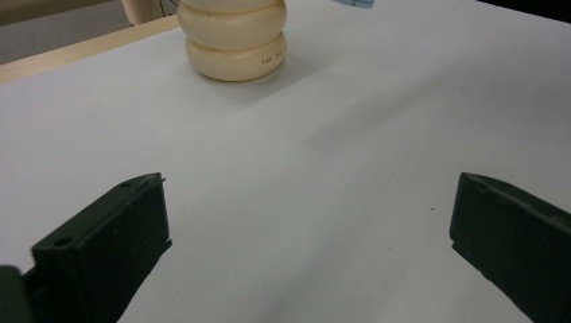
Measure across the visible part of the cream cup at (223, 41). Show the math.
Real size ≈ 9.4 cm
Edge pixels: (186, 41), (284, 41)
Apparent size = 284 - 186 = 98 px
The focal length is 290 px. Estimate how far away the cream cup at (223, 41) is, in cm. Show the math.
Depth = focal length × real size / apparent size = 290 × 9.4 / 98 = 27.8 cm
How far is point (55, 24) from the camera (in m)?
1.657
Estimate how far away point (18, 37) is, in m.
1.561
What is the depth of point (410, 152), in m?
0.231
